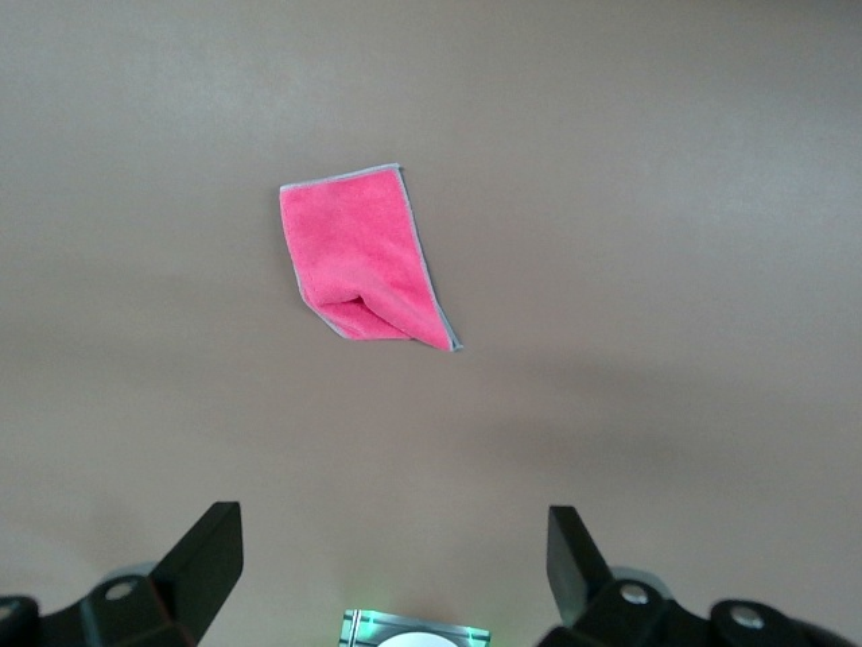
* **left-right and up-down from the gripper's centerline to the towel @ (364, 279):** 62 mm left, 62 mm up
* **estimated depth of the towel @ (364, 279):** 570 mm
